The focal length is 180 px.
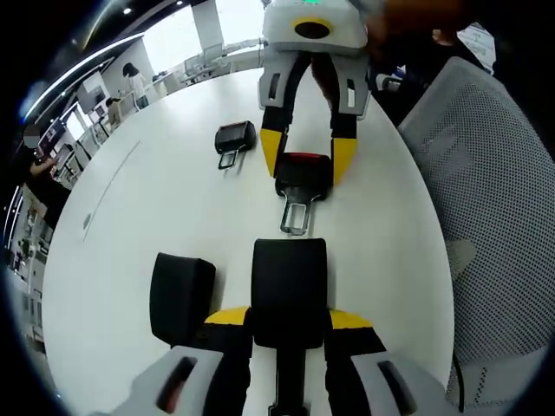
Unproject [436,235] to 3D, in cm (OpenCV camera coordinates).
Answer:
(16.2, 1.7, 14.8)

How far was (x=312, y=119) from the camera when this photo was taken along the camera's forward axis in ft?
0.85

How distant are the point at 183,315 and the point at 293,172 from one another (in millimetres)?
154

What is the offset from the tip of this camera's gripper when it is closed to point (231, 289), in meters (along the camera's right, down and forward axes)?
(-0.050, 0.001, 0.029)

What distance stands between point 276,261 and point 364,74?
17.1 centimetres

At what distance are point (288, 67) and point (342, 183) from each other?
0.13m

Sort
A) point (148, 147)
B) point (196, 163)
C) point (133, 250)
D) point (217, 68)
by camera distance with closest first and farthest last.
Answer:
point (133, 250) < point (196, 163) < point (148, 147) < point (217, 68)

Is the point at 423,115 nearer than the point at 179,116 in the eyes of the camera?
Yes

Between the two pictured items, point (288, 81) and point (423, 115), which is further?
point (423, 115)

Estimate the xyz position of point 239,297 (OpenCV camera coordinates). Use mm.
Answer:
(-38, 65, 140)

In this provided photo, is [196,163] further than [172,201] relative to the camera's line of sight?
Yes

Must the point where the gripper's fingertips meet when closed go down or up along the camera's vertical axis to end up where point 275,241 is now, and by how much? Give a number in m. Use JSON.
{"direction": "up", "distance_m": 0.044}

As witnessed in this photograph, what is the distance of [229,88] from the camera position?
406 millimetres

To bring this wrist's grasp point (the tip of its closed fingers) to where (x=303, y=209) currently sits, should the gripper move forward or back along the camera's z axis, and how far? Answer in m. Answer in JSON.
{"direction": "forward", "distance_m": 0.051}

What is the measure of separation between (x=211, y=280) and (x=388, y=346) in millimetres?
158

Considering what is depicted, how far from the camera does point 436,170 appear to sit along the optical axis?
18.3 cm

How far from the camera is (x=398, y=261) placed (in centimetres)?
14.2

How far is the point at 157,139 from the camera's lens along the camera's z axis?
11.98 inches

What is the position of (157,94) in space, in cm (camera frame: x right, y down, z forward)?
(-262.3, -257.9, 240.8)

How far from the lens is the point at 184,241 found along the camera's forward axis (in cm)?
17.1

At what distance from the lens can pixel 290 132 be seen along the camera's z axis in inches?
9.57

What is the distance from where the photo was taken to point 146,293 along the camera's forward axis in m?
0.14

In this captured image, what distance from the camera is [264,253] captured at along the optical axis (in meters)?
0.12

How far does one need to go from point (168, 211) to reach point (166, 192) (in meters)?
0.04

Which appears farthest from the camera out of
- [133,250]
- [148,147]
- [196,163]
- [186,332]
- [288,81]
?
[148,147]

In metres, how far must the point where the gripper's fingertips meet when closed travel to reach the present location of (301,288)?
0.02

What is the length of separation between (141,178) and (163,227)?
0.466 ft
